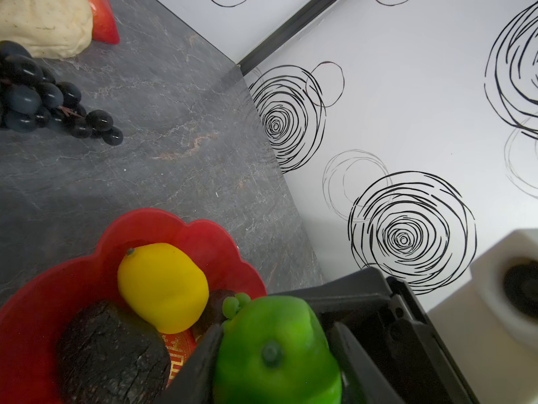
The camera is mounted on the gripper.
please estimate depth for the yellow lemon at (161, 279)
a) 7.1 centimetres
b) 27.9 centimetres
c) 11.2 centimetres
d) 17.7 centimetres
d
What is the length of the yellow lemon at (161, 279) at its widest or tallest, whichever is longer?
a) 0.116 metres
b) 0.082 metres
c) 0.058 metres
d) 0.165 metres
b
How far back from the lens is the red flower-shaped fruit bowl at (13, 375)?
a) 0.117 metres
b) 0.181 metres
a
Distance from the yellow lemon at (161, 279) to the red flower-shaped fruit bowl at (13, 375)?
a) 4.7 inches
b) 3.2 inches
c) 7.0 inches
b
